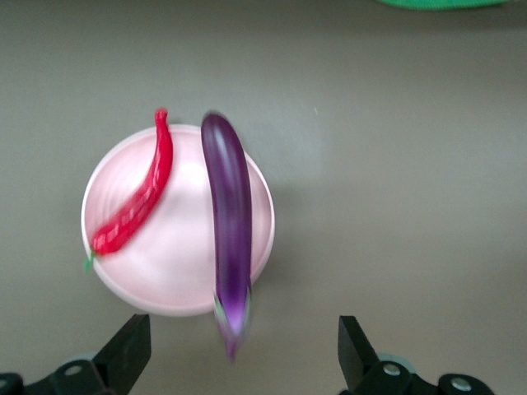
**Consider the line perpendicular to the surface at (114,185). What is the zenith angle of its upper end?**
21°.

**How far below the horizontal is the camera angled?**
82°.

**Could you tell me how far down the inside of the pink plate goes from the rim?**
1.5 cm.

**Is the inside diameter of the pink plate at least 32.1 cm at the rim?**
No.

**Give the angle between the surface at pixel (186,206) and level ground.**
1°.

